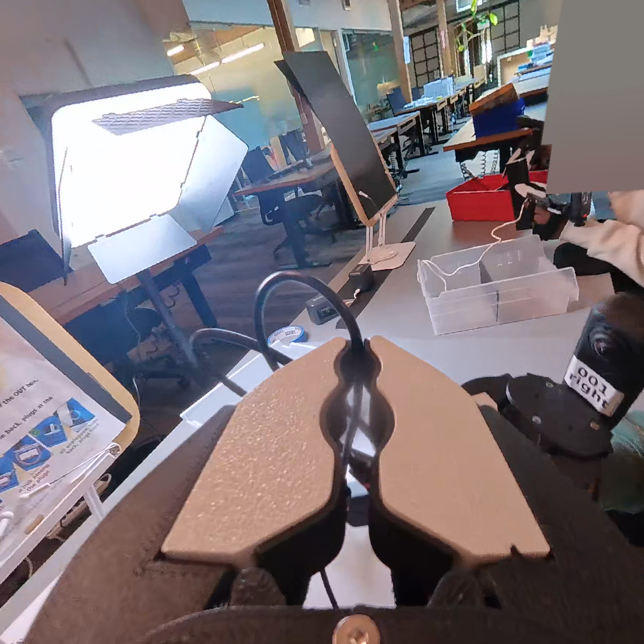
1. What's the distance to the spot at pixel (77, 511) from the camera position? (in meters) Roughly is fine.
around 1.6m
2. What's the distance to the spot at pixel (187, 18) from the camera position? (in meters) Roughly is fine.
around 5.7m
3. What's the distance to the spot at pixel (277, 193) from the camera position? (in meters) Roughly is fine.
around 3.8m
